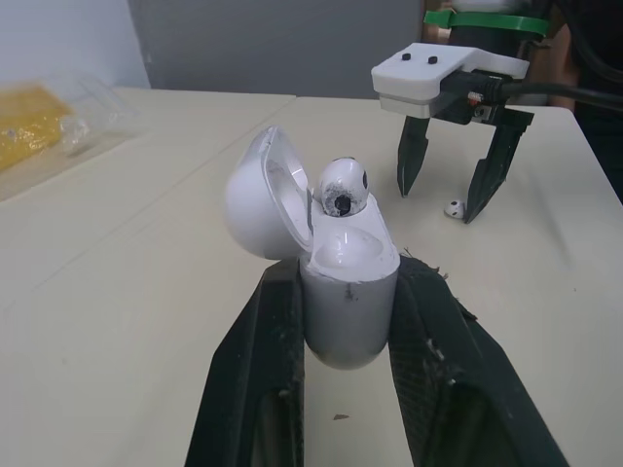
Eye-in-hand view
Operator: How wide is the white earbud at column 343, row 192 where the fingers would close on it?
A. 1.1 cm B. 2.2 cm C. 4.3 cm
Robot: A
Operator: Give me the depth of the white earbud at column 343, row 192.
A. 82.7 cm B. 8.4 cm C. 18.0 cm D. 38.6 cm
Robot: B
